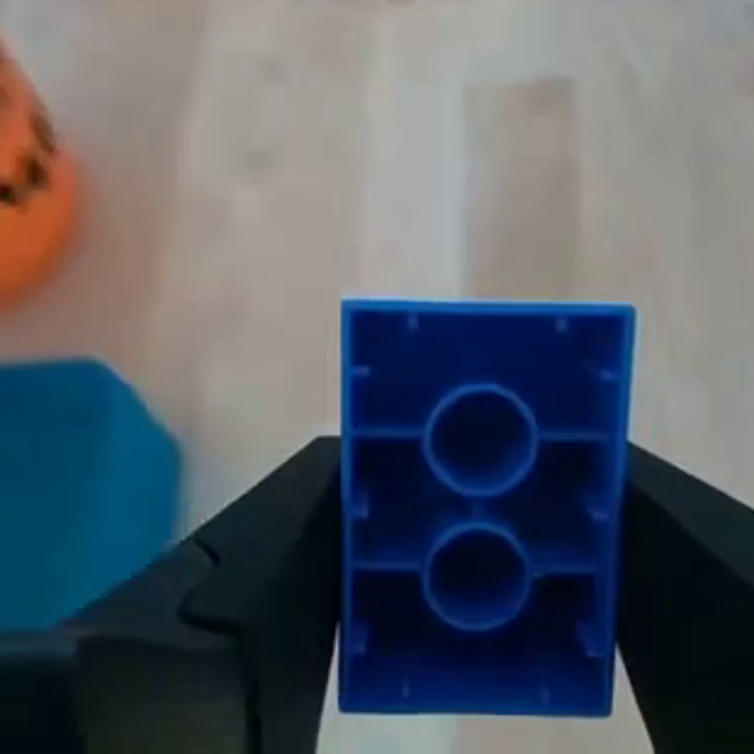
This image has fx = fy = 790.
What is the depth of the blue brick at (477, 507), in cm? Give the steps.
True span ≈ 3.1 cm
Edge pixels: (341, 506), (623, 510)
Apparent span = sqrt((623 - 341)^2 + (510 - 506)^2) = 282 px
Depth = focal length * true span / apparent span = 790 * 3.1 / 282 = 8.7 cm
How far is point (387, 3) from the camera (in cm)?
39.3
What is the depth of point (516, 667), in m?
0.09
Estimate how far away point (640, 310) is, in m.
0.31
